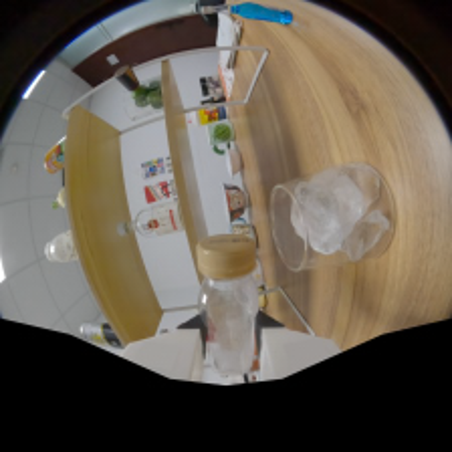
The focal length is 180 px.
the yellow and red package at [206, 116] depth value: 55.6 centimeters
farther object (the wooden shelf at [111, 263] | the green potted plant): The wooden shelf
